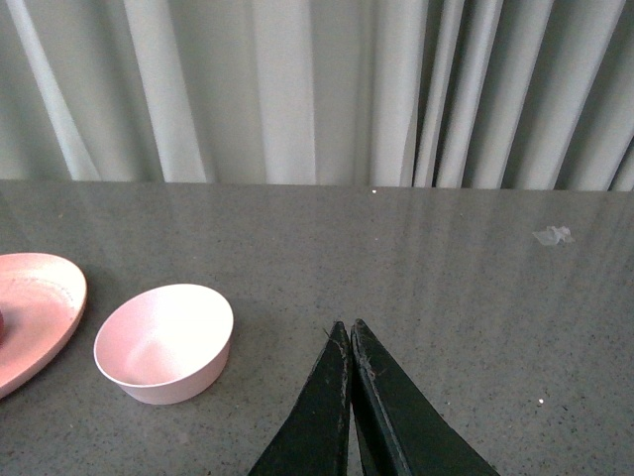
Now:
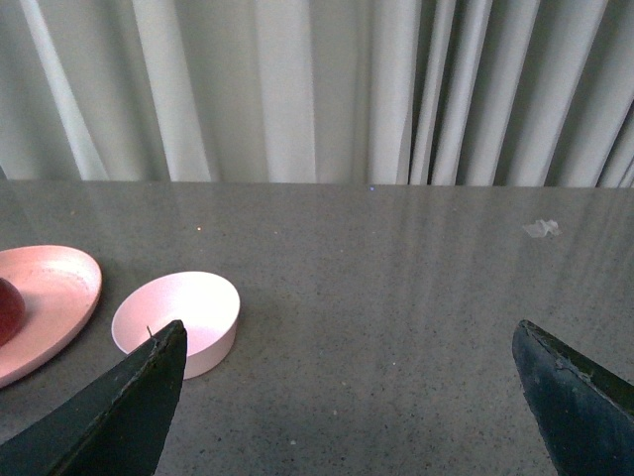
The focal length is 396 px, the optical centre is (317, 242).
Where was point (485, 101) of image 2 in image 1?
[495, 101]
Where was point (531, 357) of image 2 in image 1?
on the gripper
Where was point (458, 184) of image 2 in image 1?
[464, 187]
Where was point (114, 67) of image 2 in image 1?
[104, 63]
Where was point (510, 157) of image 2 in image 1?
[519, 159]
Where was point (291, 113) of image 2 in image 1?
[290, 112]
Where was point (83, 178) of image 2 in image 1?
[73, 178]
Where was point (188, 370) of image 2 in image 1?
[178, 394]
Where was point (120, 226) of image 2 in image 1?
[110, 231]
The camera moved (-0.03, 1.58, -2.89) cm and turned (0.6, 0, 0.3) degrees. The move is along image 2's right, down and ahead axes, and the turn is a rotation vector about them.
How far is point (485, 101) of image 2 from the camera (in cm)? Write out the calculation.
Match in image 1: (495, 101)
Lens distortion: small
Without the rotation = (495, 101) rotated by (-0.6, 0, -0.3) degrees = (494, 105)
Parallax in x = 494 - 485 = 9 px, too small to triangulate
Depth by eye: about 62.9 cm
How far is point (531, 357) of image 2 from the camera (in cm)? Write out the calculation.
Match in image 1: it moves with the camera, so can't triangulate
Depth by eye: about 9.3 cm
